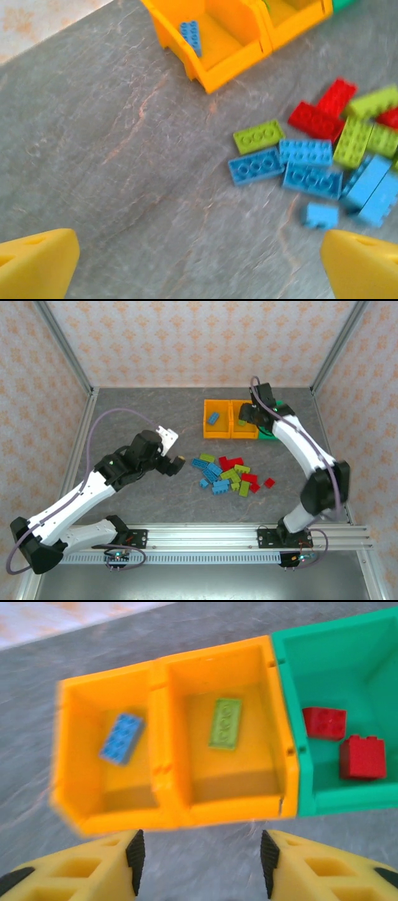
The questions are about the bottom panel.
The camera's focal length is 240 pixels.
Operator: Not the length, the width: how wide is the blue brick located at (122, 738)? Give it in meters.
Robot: roughly 0.038 m
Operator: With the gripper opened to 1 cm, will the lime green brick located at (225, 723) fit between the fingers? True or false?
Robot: false
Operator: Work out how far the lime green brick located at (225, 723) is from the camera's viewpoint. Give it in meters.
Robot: I'd estimate 0.301 m.
